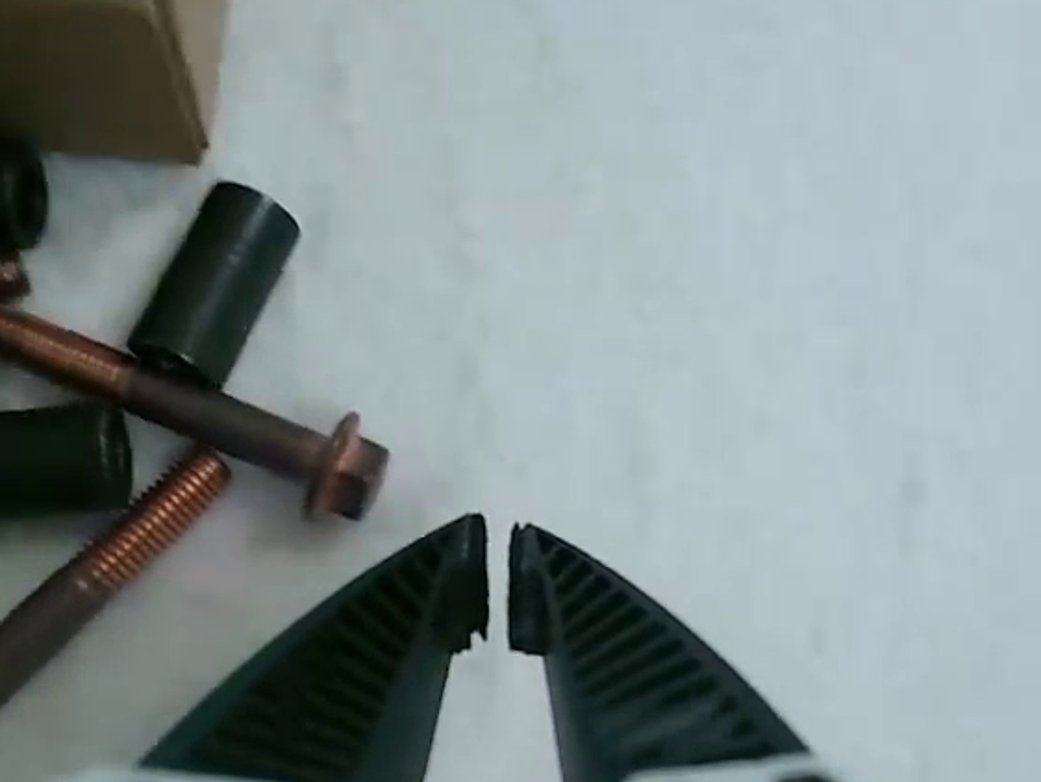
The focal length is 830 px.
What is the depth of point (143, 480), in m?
0.144
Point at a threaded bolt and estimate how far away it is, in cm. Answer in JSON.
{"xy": [69, 595], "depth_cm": 12.8}
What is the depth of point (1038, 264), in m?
0.213
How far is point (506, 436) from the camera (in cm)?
16.4
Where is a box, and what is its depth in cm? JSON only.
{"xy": [69, 58], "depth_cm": 12.8}
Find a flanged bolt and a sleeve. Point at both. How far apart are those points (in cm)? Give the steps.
Flanged bolt: at (178, 403), depth ~ 13.9 cm
Sleeve: at (213, 280), depth ~ 14.0 cm
Gap in the image plane ~ 2.1 cm
Depth gap = 14.0 - 13.9 = 0.1 cm
Straight-line distance = sqrt(gap in the image plane**2 + depth gap**2) = sqrt(2.1**2 + 0.1**2) = 2.1 cm
